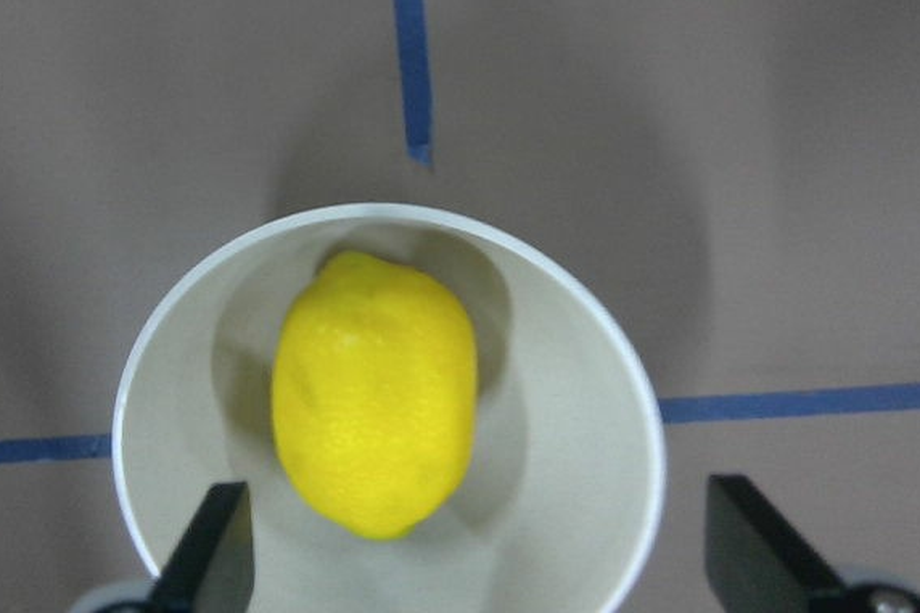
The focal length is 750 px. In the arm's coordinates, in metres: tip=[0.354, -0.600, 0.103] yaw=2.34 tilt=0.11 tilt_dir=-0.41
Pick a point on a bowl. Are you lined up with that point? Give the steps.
Bowl: pixel (578, 452)
Spot straight below the gripper: (479, 386)
Offset right in the image ≈ 0.031 m
Offset up in the image ≈ -0.026 m
Image right, in the arm's axes = (cos(yaw), sin(yaw)) = (cos(2.34), sin(2.34)) = (-0.696, 0.718)
Image up, in the arm's axes = (-sin(yaw), cos(yaw)) = (-0.718, -0.696)
Move = offset right * image right + offset up * image up = 0.031 * (-0.696, 0.718) + (-0.026) * (-0.718, -0.696) = (-0.003, 0.040) m
Goal = tip + move = (0.354, -0.600) + (-0.003, 0.040) = (0.351, -0.560) m
Length of the move = sqrt((-0.003)^2 + 0.040^2) = 0.040 m
Lined up (within 0.02 m)? 0.040 >= 0.02, so no
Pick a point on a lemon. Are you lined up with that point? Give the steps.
Lemon: pixel (375, 394)
Spot straight below the gripper: (479, 386)
Offset right in the image ≈ -0.028 m
Offset up in the image ≈ 0.004 m
Image right, in the arm's axes = (cos(yaw), sin(yaw)) = (cos(2.34), sin(2.34)) = (-0.696, 0.718)
Image up, in the arm's axes = (-sin(yaw), cos(yaw)) = (-0.718, -0.696)
Move = offset right * image right + offset up * image up = -0.028 * (-0.696, 0.718) + 0.004 * (-0.718, -0.696) = (0.017, -0.023) m
Goal = tip + move = (0.354, -0.600) + (0.017, -0.023) = (0.371, -0.623) m
Length of the move = sqrt(0.017^2 + (-0.023)^2) = 0.029 m
Lined up (within 0.02 m)? 0.029 >= 0.02, so no
